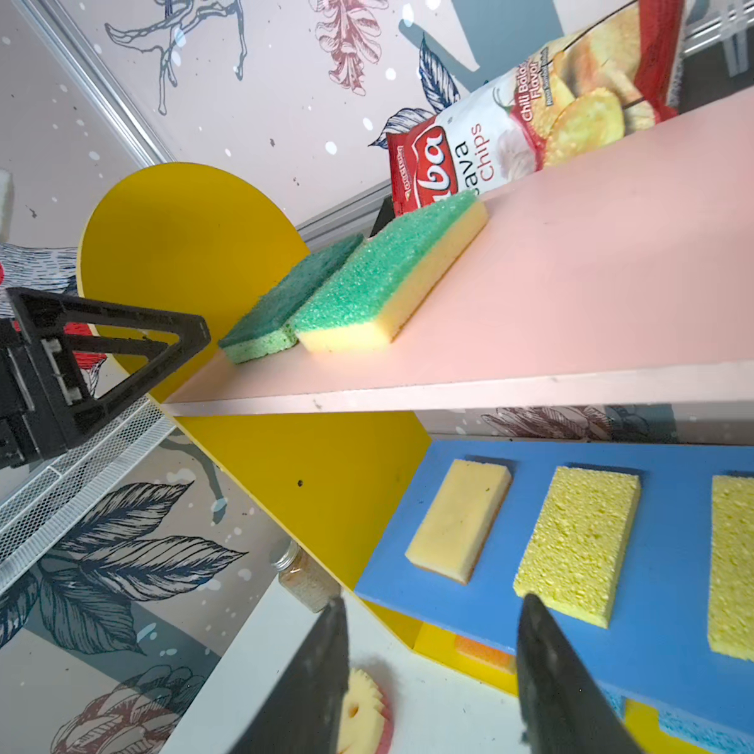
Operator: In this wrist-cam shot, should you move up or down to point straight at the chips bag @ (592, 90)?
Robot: Up
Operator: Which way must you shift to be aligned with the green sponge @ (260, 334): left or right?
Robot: Left
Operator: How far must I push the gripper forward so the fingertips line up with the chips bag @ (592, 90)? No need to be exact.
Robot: Approx. 0.28 meters
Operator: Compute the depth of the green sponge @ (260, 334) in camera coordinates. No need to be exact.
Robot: Approx. 0.27 meters
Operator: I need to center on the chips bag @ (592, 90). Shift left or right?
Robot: Right
